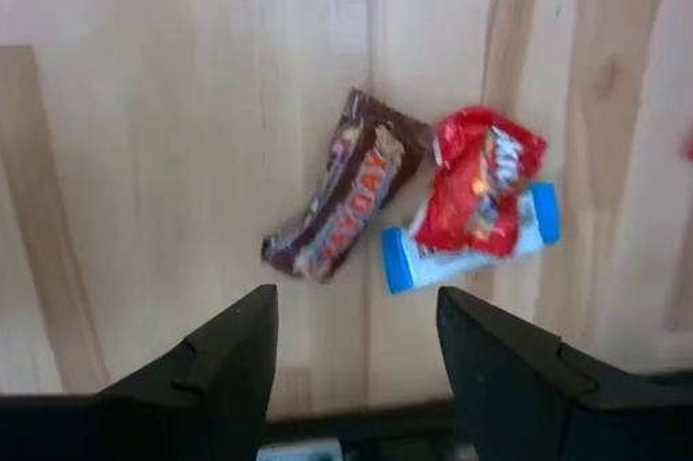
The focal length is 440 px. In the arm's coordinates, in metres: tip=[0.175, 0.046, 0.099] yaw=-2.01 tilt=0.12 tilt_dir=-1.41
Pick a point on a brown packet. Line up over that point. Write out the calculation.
Brown packet: at (380, 143)
Where the gripper would land: (324, 217)
Gap right in the picture ≈ 0.025 m
Gap up in the picture ≈ 0.031 m
Picture right, in the arm's axes = (cos(yaw), sin(yaw)) = (cos(-2.01), sin(-2.01)) = (-0.425, -0.905)
Picture up, in the arm's axes = (-sin(yaw), cos(yaw)) = (0.905, -0.425)
Move = gap right × picture right + gap up × picture up = 0.025 × (-0.425, -0.905) + 0.031 × (0.905, -0.425) = (0.017, -0.036) m
New position = tip + move = (0.175, 0.046) + (0.017, -0.036) = (0.192, 0.010) m
Length of the move = √(0.017² + (-0.036)²) = 0.040 m
Lined up before the move (within 0.02 m)? 0.040 ≥ 0.02, so no
